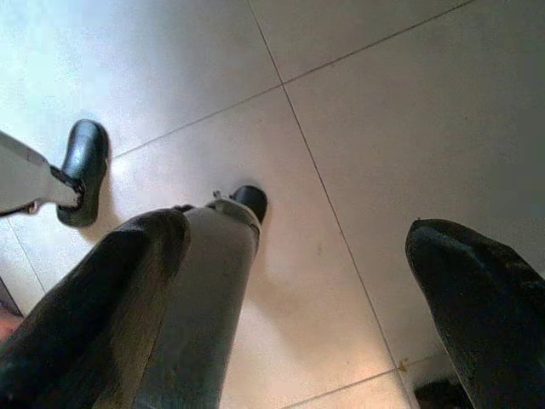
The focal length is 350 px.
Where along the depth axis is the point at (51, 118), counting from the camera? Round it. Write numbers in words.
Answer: Sixty-one centimetres
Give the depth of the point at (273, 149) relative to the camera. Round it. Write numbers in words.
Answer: Sixty centimetres
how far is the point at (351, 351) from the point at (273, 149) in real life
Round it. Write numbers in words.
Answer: Forty centimetres
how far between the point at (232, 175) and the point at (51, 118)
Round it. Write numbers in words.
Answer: Thirty-four centimetres
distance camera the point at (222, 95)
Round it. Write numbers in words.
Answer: Fifty-nine centimetres
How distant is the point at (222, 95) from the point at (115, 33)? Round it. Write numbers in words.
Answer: Twenty-one centimetres
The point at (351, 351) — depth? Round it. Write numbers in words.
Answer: Sixty-five centimetres
